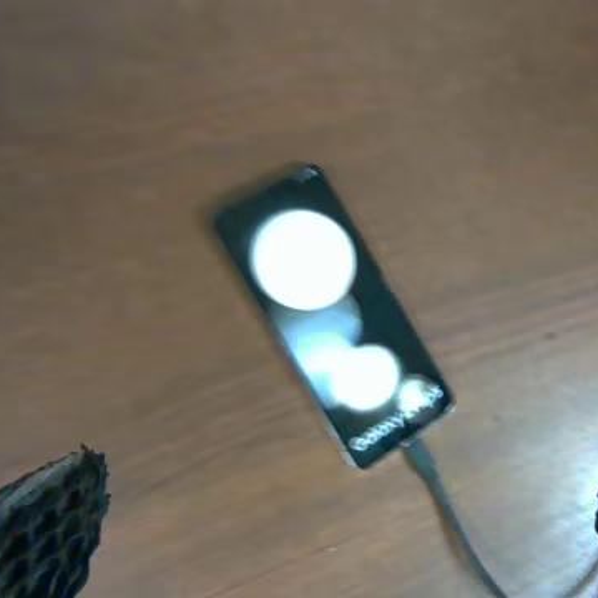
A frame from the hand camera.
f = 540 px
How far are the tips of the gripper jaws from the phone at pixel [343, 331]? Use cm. Roughly 21.2cm
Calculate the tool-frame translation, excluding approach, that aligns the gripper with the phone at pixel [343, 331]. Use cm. 1.2cm left, then 7.8cm down
